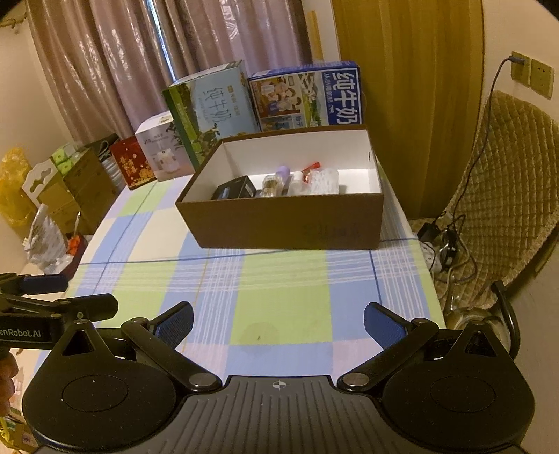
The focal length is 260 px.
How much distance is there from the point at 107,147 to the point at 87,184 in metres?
0.346

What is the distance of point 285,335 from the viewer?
0.354 meters

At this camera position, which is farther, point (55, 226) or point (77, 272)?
point (55, 226)

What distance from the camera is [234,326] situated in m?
0.379

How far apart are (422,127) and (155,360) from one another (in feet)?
3.000

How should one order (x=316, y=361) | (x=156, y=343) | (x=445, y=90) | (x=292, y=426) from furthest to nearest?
(x=445, y=90)
(x=316, y=361)
(x=156, y=343)
(x=292, y=426)

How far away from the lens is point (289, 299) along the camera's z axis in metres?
0.396

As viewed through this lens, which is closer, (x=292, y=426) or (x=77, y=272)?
(x=292, y=426)

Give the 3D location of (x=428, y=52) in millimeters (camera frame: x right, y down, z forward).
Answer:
(436, -554, 519)

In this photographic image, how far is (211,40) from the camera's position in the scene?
113.6 centimetres

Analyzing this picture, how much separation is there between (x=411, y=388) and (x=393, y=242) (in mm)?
417

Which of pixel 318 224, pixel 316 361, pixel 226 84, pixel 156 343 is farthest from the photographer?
pixel 226 84

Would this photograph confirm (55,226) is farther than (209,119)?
Yes

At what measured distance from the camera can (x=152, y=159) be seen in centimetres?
68.4

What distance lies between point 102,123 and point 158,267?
1690 mm

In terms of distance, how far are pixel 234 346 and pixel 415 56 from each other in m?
0.849

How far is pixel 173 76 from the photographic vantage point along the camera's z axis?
1255 millimetres

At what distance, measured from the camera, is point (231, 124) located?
620mm

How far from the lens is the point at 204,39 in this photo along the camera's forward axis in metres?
1.113

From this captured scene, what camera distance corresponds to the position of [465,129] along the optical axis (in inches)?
27.00

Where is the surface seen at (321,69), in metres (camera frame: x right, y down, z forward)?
(0.102, -0.417, 0.528)

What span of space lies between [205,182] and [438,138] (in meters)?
0.768

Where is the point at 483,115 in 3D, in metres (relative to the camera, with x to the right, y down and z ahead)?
(0.627, -0.388, 0.546)
